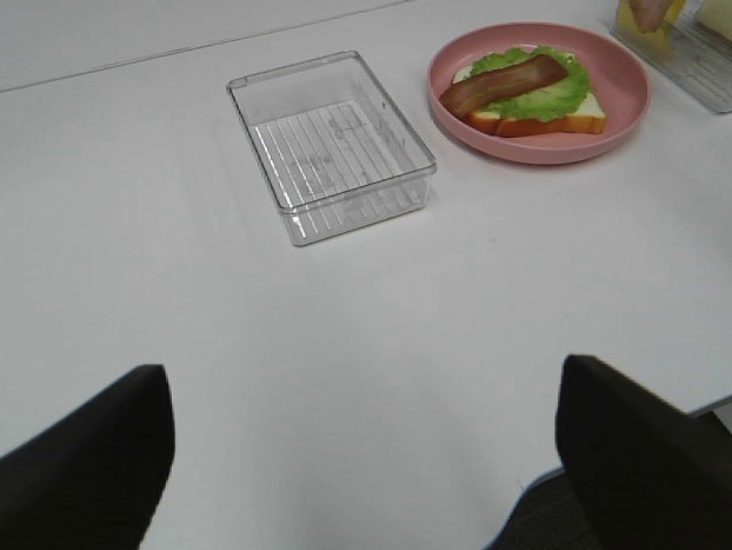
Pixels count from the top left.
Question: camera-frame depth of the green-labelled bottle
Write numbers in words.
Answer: Not visible

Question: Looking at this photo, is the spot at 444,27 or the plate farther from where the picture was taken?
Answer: The spot at 444,27

